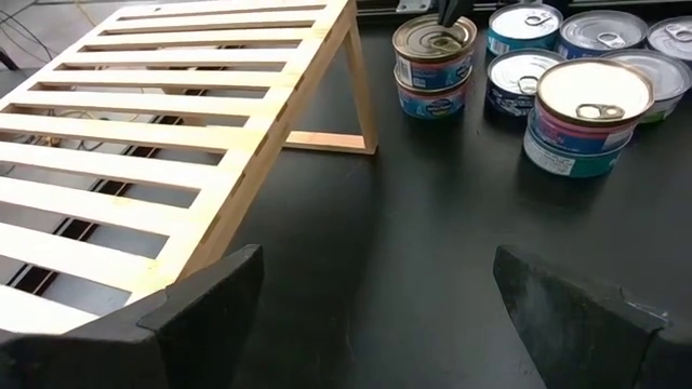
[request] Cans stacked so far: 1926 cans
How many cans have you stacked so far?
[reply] 1926 cans
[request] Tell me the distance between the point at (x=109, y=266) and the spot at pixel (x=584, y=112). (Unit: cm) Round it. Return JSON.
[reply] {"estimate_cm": 34}
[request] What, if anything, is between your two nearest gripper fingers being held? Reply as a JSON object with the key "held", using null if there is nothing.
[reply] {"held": null}
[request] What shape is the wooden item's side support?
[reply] Roughly triangular
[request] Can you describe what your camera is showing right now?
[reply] A slatted, sloping wooden rack stands on a dark surface, with a group of metal cans at the upper right and dark gripper fingers at the bottom.
